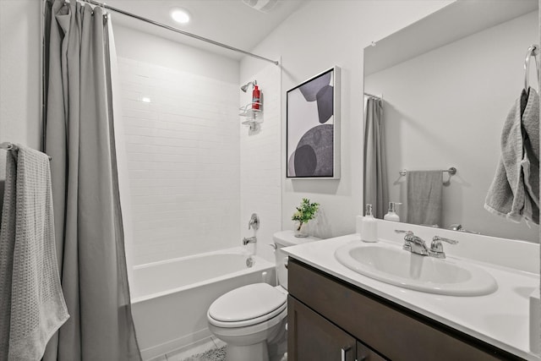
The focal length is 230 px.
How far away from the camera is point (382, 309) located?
70cm

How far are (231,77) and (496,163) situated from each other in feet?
8.14

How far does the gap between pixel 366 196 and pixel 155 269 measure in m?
1.99

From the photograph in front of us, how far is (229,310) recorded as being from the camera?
137 centimetres

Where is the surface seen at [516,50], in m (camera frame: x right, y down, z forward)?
(0.89, -0.47, 0.84)

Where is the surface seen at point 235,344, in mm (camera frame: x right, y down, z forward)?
(-197, 921, 1304)

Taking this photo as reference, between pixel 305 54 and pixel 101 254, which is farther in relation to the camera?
pixel 305 54

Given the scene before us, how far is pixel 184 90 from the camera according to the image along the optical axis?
94.3 inches

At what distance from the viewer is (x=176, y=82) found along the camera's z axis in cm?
235

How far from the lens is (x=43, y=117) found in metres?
1.20

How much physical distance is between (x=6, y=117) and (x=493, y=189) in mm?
1630

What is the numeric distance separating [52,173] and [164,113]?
1285mm

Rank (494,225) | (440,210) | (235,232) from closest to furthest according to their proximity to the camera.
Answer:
1. (494,225)
2. (440,210)
3. (235,232)

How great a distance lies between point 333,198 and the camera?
1.59m

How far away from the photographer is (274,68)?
7.02ft

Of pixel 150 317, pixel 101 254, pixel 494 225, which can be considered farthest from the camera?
pixel 150 317

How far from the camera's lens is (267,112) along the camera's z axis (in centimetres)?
225

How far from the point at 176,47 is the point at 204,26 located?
1.42ft

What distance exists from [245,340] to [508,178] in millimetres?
1378

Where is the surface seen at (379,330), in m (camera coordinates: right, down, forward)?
(0.33, 0.45, 0.70)

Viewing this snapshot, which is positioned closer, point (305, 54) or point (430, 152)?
point (430, 152)

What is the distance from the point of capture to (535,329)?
0.43 m

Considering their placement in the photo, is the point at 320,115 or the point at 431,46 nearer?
the point at 431,46
